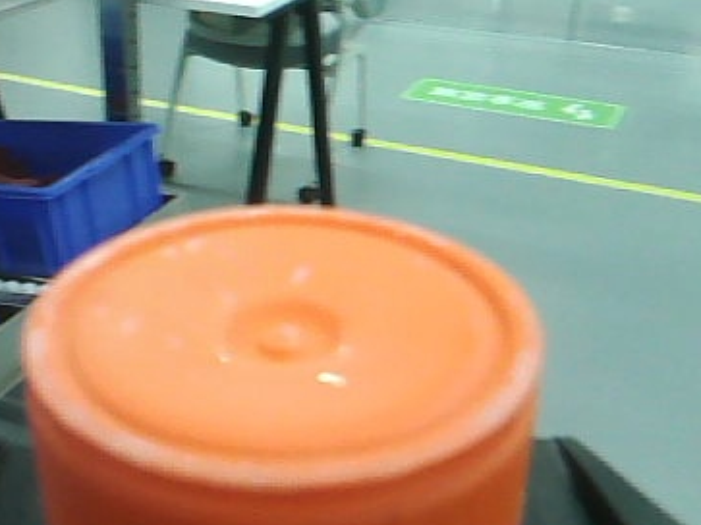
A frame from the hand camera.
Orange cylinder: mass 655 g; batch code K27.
**How far back from the lens is the surface at (x=280, y=373)? A rough figure will do.**
About 3 inches.

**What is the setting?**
an indoor workspace with a smooth floor

**From the camera, how far is the surface at (x=325, y=342)? A rough figure will do.**
Its depth is about 3 inches.

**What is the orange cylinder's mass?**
655 g

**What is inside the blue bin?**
Something reddish-brown is in the blue bin.

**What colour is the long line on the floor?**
yellow

**I'd like to know which is nearer the camera: the spot at (x=282, y=452) or the surface at (x=512, y=186).**
The spot at (x=282, y=452) is the nearer one.

